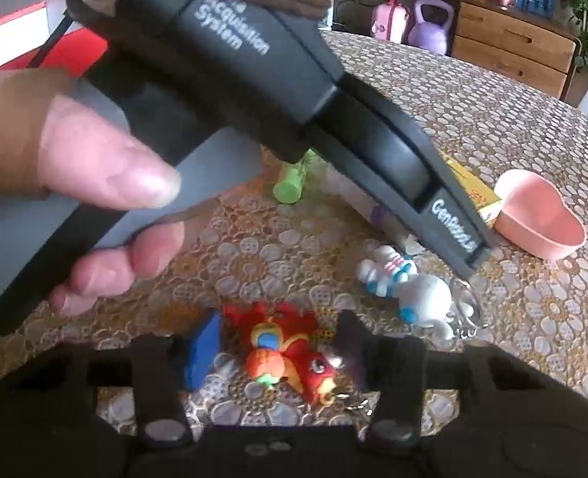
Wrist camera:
What's the camera depth reading for the point at 299,422? [cm] Round it. Format: JSON
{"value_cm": 15}

How far does the camera sit from the point at 124,248? [cm] Round it. Format: JSON
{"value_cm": 12}

What depth does the camera see the point at 509,182 at? [cm] Round it. Format: JSON
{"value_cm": 24}

Depth order question: does the point at 401,203 come after the point at 188,323 going away from the camera? Format: JSON
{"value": false}

